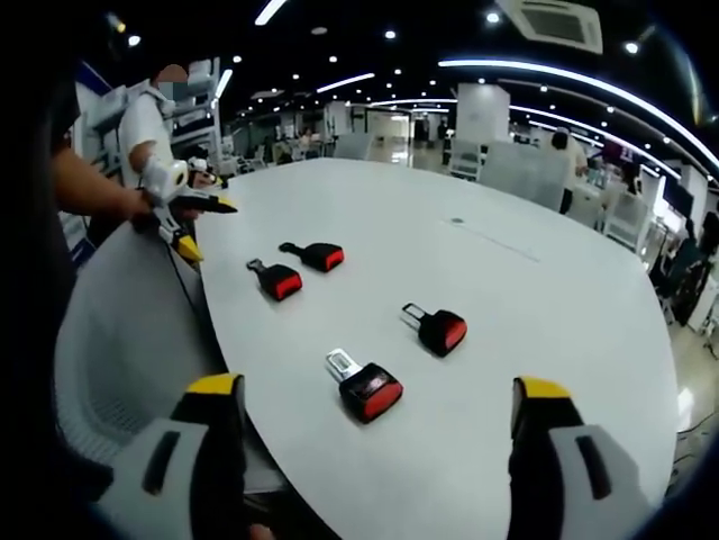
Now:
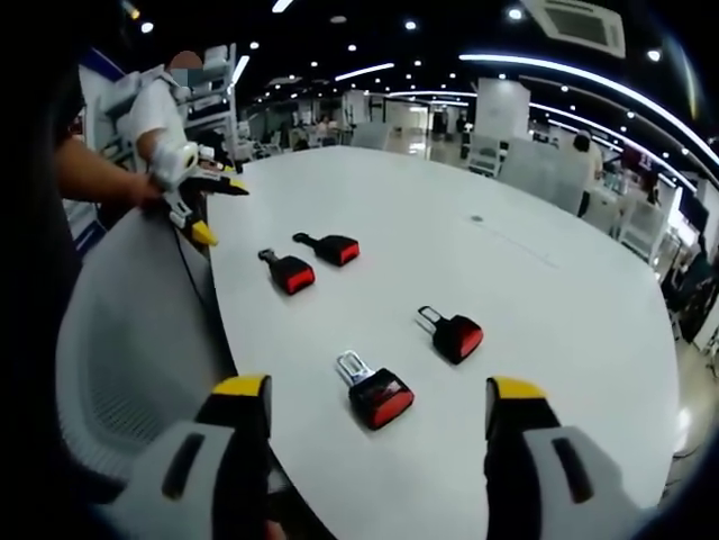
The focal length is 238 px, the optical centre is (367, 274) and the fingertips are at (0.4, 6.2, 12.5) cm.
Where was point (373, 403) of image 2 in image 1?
[363, 397]
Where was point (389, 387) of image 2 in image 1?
[378, 380]
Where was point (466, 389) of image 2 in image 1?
[454, 380]
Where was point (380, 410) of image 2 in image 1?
[370, 403]
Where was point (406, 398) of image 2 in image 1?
[395, 391]
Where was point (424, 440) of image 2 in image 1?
[415, 431]
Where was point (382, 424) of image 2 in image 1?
[373, 417]
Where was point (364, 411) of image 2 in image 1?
[355, 405]
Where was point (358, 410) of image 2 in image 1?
[349, 404]
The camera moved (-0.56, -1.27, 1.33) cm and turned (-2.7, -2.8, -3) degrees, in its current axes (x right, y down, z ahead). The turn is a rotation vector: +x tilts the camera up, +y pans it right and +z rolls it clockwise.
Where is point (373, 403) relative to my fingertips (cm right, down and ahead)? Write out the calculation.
Match in image 1: (363, 397)
Lens distortion: too large to triangulate
Depth ≈ 18.9 cm
Right of the camera ≈ 0.6 cm
Down from the camera ≈ 11.4 cm
From the fingertips = (right, down, depth) - fingertips = (0.6, 11.4, 18.9) - (0.4, 6.2, 12.5) = (0.2, 5.2, 6.4) cm
Would closing now pinch that exact spot? no
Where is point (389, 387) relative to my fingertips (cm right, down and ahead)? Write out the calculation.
Match in image 1: (378, 380)
Lens distortion: too large to triangulate
Depth ≈ 20.2 cm
Right of the camera ≈ 2.0 cm
Down from the camera ≈ 10.4 cm
From the fingertips = (right, down, depth) - fingertips = (2.0, 10.4, 20.2) - (0.4, 6.2, 12.5) = (1.6, 4.2, 7.7) cm
Would closing now pinch that exact spot? no
